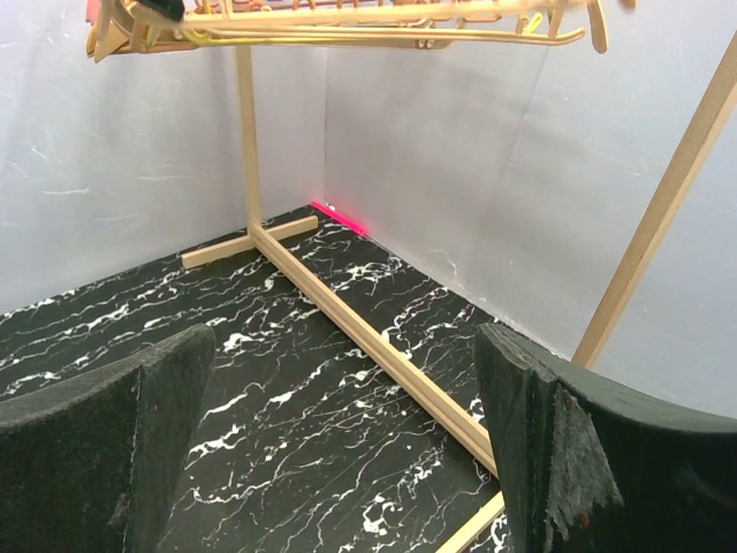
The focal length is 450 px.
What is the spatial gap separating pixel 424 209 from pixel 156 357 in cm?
72.6

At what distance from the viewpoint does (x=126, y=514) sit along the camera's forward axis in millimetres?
91

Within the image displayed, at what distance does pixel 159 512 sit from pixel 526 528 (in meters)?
0.087

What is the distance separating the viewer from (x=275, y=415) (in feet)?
1.818

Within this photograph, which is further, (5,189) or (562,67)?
(5,189)

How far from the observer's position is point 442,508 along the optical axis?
48.0 cm

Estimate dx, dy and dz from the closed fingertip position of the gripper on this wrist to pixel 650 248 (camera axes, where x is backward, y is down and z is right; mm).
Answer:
(-150, -38, 195)

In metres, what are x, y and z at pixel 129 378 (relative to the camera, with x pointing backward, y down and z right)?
(-0.094, 0.020, -0.050)

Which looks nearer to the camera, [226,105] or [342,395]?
[342,395]

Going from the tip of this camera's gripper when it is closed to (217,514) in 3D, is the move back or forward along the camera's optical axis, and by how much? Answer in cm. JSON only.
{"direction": "forward", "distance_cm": 30.5}

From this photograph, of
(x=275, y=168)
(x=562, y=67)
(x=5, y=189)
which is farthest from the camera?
(x=275, y=168)

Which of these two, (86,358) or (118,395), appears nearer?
(118,395)

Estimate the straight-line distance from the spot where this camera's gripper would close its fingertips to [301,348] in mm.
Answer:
513

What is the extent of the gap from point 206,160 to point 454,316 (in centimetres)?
50.0

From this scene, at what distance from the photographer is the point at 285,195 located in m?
0.941

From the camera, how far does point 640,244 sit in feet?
0.975

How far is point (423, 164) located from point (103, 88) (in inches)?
19.37

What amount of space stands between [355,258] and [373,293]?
4.13 inches

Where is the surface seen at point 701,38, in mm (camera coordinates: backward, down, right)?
(-461, -249, 342)

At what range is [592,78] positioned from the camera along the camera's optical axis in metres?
0.544

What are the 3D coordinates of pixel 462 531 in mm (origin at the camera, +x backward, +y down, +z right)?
(-438, 244, 91)

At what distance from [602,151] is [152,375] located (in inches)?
23.64

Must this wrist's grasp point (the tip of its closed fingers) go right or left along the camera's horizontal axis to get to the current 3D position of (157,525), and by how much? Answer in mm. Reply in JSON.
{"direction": "left", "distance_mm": 42}

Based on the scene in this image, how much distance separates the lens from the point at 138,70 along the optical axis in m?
0.647

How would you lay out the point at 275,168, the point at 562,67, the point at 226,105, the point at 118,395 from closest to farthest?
the point at 118,395
the point at 562,67
the point at 226,105
the point at 275,168

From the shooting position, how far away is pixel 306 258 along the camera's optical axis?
0.828m

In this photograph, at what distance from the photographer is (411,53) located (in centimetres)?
71.8
